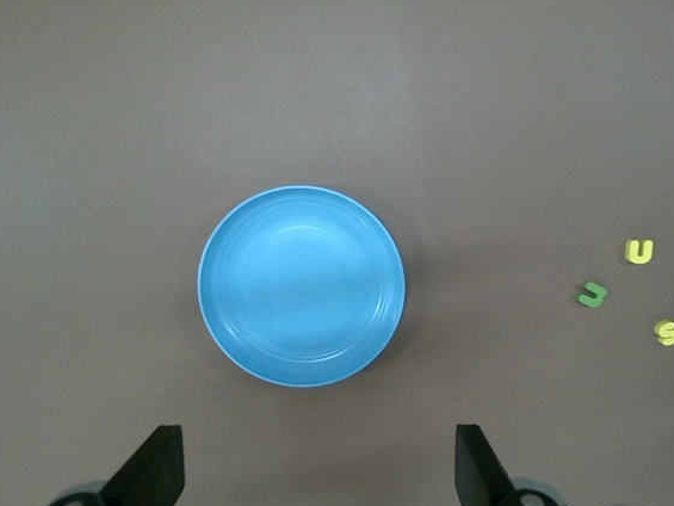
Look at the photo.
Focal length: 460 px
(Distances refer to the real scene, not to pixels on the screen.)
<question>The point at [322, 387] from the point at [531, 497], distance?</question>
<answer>39.5 centimetres</answer>
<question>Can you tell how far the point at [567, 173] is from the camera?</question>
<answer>44.9 centimetres</answer>
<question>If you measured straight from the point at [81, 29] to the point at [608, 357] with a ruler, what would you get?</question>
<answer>61.4 centimetres</answer>
